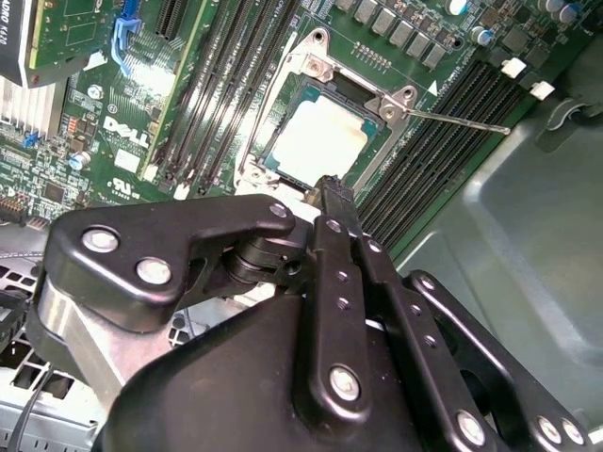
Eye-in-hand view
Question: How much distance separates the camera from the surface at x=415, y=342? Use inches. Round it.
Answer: 3

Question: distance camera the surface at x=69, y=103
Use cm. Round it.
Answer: 21

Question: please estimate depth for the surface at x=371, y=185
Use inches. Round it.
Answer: 9

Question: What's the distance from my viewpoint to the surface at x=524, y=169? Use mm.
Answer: 198

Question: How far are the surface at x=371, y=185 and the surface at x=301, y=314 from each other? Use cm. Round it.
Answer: 16

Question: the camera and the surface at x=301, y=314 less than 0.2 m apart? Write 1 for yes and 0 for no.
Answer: 1

